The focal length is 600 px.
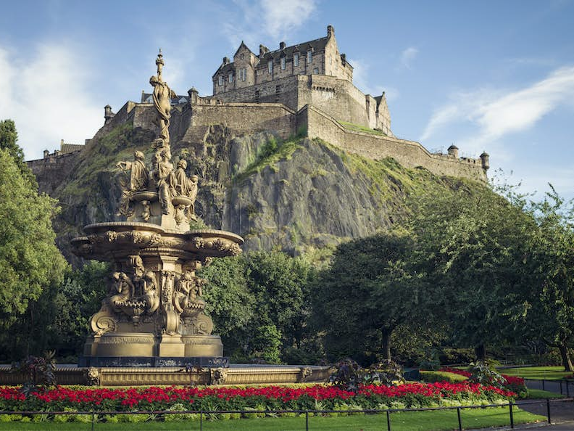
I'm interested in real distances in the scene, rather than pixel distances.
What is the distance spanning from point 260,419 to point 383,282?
21960mm

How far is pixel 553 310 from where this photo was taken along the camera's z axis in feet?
90.1

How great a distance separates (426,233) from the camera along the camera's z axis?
114 feet

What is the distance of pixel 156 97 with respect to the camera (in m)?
20.4

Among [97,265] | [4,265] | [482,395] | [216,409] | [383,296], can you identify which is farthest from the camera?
[97,265]

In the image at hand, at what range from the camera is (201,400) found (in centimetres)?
1342

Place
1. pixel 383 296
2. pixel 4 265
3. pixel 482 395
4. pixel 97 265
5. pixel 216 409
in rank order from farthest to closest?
pixel 97 265 > pixel 383 296 > pixel 4 265 > pixel 482 395 > pixel 216 409

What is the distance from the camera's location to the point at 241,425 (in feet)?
41.8

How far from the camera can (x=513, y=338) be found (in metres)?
29.9

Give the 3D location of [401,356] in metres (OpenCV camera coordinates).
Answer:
(8.56, 10.51, 44.45)

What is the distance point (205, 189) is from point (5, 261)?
50.4 meters

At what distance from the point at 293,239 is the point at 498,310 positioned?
1706 inches

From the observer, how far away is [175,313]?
1784cm

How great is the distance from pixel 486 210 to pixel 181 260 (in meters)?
22.0

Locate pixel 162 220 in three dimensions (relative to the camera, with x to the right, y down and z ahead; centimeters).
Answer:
(-381, 14, 1843)

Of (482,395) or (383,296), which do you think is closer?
(482,395)

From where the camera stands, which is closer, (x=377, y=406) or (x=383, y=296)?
(x=377, y=406)

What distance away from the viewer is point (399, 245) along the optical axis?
134 feet

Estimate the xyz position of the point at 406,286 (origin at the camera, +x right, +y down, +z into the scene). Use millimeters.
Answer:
(6526, 3868, 32644)

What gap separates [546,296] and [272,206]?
49.0 metres

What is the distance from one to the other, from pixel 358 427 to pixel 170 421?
4.06m

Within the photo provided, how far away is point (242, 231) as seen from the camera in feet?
236

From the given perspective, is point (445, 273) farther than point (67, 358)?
No
